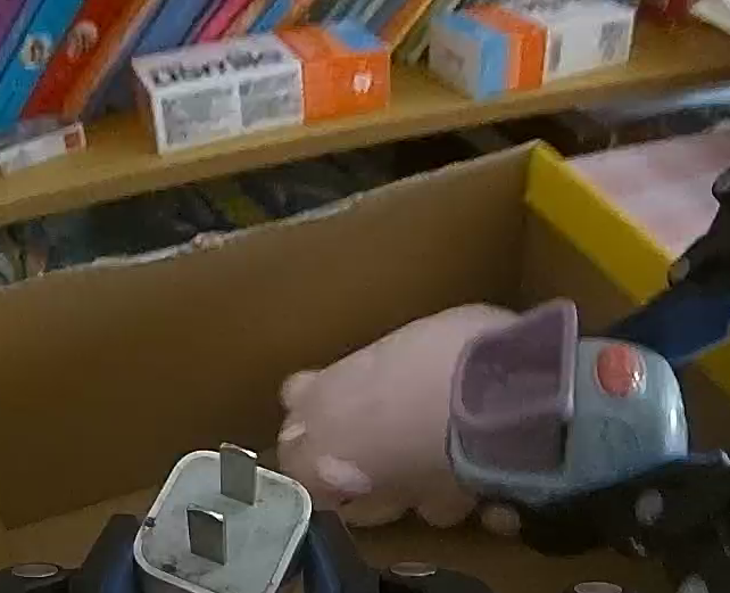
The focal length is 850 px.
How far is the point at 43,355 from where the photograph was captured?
0.269 metres

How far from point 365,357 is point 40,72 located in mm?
288

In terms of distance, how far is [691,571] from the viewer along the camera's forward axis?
0.477 feet

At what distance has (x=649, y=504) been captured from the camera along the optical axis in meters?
0.163

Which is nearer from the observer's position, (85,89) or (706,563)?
(706,563)

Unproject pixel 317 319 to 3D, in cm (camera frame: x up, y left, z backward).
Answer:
(-0.8, 1.7, -31.2)

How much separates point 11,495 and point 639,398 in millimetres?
233

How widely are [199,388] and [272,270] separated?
0.175ft

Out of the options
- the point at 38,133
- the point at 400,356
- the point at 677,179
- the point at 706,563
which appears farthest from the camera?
the point at 677,179

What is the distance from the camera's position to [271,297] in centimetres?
29.8

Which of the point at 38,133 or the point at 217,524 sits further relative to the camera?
the point at 38,133

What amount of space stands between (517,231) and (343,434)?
109mm

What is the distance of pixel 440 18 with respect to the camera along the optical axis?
0.530 metres

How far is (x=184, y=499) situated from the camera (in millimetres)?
136

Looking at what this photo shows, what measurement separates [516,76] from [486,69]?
0.027 metres

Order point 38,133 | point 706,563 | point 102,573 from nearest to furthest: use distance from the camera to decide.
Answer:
point 102,573 < point 706,563 < point 38,133

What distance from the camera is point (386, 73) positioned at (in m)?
0.498

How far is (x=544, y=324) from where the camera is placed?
8.00 inches

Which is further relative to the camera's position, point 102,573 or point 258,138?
point 258,138

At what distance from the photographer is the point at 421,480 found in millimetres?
292

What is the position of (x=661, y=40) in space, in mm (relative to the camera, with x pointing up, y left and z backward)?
(195, -233, -608)

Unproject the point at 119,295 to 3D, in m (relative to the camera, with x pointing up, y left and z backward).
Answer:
(0.001, 0.080, -0.270)

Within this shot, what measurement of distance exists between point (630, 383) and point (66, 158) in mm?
367
